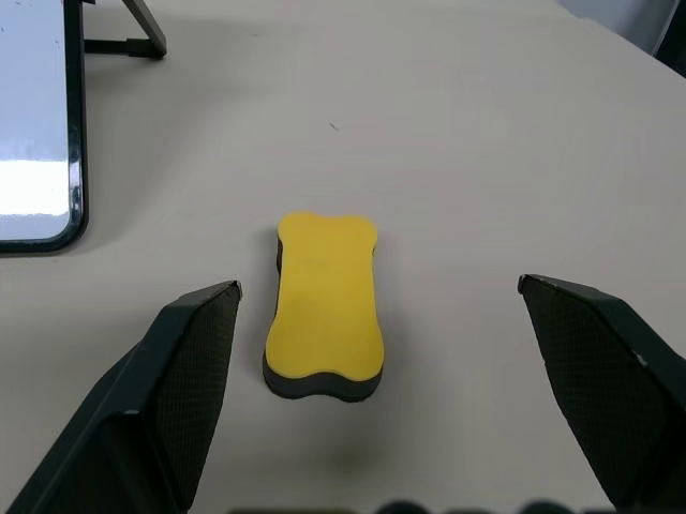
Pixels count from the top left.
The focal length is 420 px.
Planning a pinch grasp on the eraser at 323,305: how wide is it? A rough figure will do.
3 cm
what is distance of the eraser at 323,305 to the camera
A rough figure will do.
13 cm
